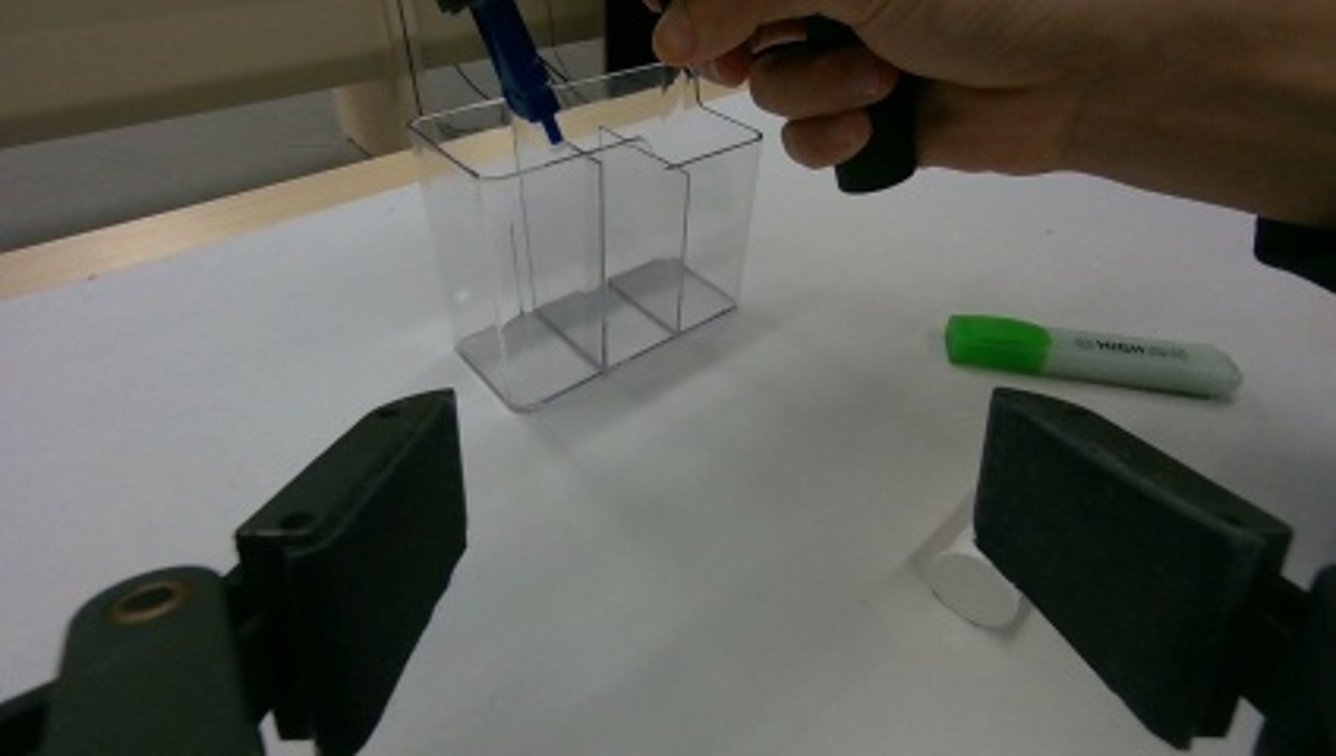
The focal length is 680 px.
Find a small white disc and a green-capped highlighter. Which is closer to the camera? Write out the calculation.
Small white disc: pixel (975, 587), depth: about 20.5 cm
Green-capped highlighter: pixel (1091, 354), depth: about 29.5 cm
Depths: 20.5 < 29.5
Answer: small white disc
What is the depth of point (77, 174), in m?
1.844
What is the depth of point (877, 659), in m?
0.202
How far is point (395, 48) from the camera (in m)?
1.559
